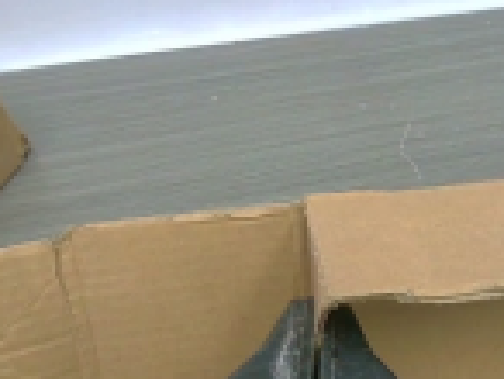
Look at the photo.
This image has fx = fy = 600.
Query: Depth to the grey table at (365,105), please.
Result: Depth: 43.3 cm.
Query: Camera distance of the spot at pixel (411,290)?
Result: The camera is 11.1 cm from the spot at pixel (411,290).
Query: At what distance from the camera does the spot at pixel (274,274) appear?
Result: It's about 16.3 cm away.
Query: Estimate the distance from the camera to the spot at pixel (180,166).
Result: Maybe 40.5 cm.
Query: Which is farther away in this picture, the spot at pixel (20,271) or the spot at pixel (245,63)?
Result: It's the spot at pixel (245,63).
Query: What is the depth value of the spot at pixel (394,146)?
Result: 40.1 cm.
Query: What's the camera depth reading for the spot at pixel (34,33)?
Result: The spot at pixel (34,33) sits about 51.1 cm away.
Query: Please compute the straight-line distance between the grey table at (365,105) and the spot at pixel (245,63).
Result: Straight line: 10.7 cm.
